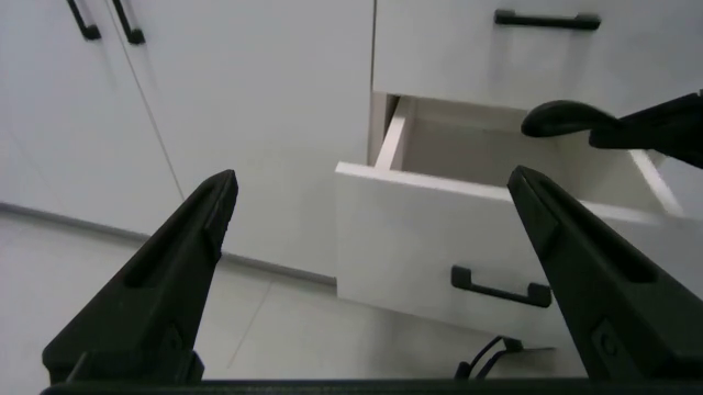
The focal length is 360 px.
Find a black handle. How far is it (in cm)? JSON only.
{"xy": [587, 21], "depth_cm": 35.6}
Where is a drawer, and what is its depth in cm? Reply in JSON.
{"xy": [428, 218], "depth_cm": 34.4}
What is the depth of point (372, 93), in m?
0.479
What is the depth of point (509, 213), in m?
0.315
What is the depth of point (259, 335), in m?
0.747
